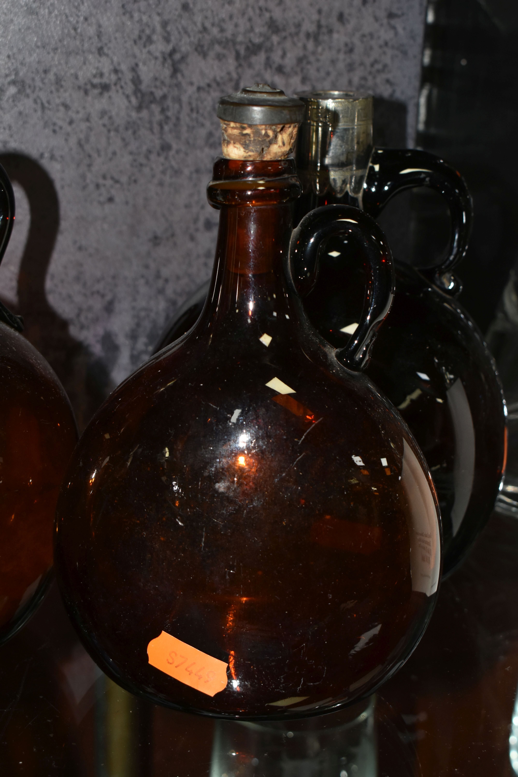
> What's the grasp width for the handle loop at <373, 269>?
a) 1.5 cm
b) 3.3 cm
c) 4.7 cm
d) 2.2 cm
b)
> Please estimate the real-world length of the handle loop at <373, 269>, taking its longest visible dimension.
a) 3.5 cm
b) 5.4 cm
b)
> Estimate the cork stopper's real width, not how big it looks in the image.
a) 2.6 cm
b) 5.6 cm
a)
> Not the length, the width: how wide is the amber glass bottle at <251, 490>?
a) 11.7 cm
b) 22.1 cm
a)
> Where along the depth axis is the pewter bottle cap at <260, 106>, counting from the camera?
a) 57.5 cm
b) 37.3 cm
b)
